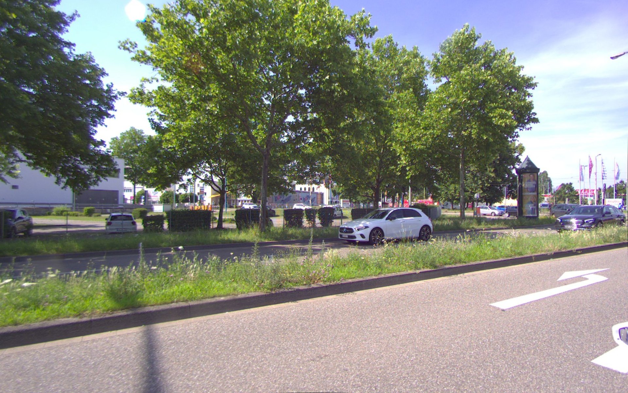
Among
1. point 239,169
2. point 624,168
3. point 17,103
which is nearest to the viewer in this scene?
point 17,103

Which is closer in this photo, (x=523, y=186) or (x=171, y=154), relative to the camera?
(x=171, y=154)

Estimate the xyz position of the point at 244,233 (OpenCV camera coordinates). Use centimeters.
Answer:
(-327, 152, 1466)

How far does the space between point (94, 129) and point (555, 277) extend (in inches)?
857

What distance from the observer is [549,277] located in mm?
6104

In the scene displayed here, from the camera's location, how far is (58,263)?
8353mm

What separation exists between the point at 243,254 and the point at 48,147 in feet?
46.2

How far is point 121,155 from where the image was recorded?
72.5m

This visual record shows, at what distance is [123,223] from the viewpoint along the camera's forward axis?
20001 mm

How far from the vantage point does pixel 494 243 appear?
8.41m

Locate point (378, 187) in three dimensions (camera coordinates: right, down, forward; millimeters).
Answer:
(7170, -1248, 36871)

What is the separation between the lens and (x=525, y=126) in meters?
21.9

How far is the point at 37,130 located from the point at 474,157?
29.1m

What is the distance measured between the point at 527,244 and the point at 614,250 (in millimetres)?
3207

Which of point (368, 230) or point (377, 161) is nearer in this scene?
point (368, 230)

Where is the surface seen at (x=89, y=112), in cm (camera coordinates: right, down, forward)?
(-1403, -513, 1994)

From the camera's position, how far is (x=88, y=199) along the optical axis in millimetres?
62767

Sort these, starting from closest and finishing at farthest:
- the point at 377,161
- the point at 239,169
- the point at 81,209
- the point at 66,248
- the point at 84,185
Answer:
the point at 66,248, the point at 84,185, the point at 239,169, the point at 377,161, the point at 81,209

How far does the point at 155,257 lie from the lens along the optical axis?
29.7 ft

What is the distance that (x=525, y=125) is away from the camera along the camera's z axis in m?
21.9

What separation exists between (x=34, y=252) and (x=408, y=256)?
10.4 m

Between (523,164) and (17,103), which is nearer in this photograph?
(17,103)

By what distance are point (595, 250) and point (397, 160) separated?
51.9 feet
